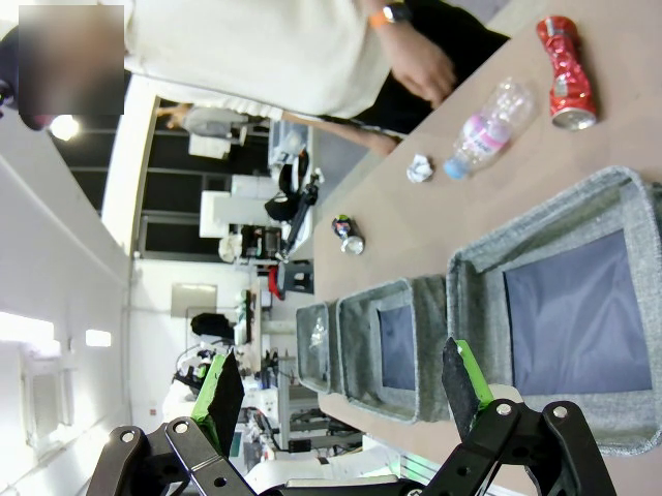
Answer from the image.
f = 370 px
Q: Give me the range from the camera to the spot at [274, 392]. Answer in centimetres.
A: ~227 centimetres.
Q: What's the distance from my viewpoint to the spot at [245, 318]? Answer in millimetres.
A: ~2513 millimetres.
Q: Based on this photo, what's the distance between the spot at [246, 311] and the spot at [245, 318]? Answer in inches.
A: ~2 inches.
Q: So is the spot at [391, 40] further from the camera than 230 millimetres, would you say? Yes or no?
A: Yes.
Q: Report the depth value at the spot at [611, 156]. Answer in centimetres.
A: ~30 centimetres.
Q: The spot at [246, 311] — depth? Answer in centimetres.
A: ~253 centimetres.
